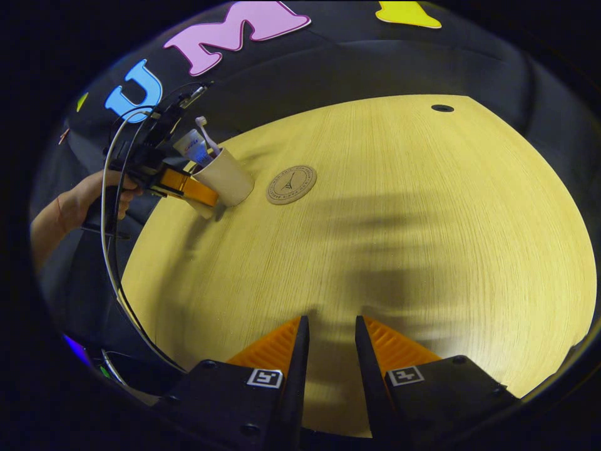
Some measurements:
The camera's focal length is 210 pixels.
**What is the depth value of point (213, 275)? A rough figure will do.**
About 28 centimeters.

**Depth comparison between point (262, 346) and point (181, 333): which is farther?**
Point (181, 333).

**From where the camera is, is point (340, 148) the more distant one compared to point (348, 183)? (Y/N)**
Y.

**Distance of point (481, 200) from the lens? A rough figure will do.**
About 16 centimeters.

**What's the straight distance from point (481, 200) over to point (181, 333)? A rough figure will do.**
About 47 centimeters.

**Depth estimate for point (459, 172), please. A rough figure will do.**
About 19 centimeters.

